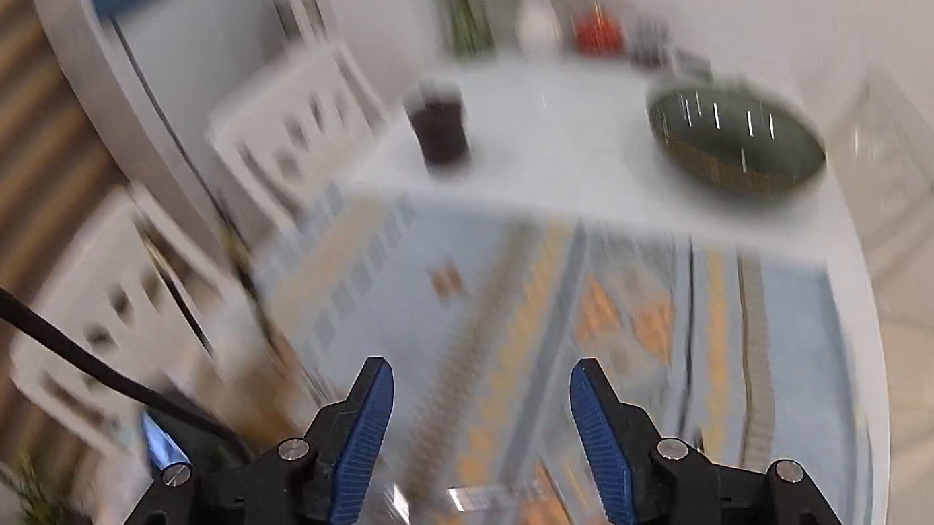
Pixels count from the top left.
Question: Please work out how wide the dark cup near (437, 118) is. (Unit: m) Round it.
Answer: 0.06 meters

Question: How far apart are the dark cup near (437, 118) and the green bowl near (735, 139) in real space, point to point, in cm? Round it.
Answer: 42 centimeters

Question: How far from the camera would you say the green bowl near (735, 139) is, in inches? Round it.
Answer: 19 inches

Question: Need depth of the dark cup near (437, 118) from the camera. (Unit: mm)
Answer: 494 millimeters

